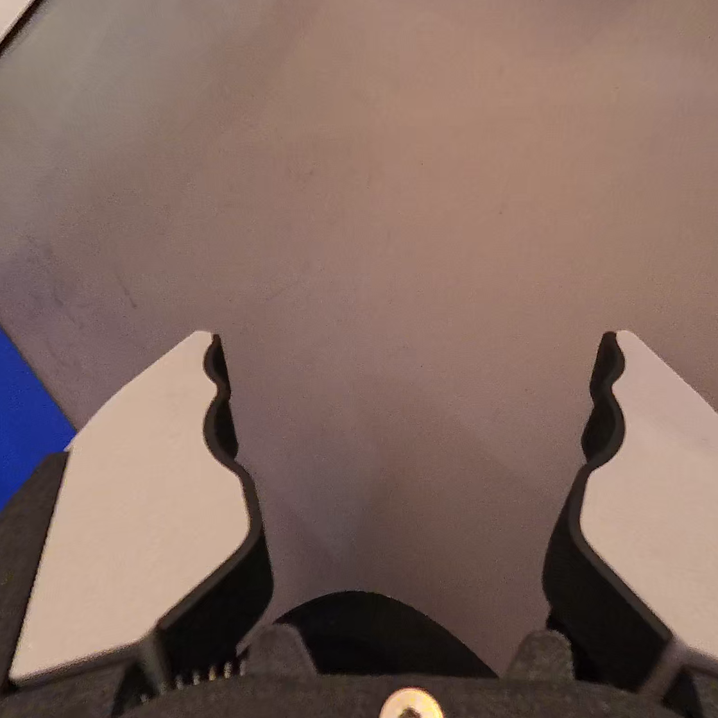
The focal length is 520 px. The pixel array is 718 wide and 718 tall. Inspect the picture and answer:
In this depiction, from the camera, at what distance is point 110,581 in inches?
2.73

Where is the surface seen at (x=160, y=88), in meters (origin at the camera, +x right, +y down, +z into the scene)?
(-0.095, -0.132, 0.267)

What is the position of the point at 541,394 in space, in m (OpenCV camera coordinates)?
(0.055, 0.011, 0.149)

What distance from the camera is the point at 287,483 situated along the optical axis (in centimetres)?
17.7

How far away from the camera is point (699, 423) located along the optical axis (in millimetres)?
87

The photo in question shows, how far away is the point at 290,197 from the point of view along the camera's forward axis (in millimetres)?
212

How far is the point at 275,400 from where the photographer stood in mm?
189

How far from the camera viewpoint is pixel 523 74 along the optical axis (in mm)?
182

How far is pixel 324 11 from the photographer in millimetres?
234

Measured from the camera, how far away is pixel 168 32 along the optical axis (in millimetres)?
278

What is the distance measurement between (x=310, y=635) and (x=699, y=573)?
0.116 meters

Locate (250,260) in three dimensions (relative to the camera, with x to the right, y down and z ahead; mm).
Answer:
(-42, -39, 212)

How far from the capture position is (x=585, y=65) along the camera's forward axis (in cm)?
17.3
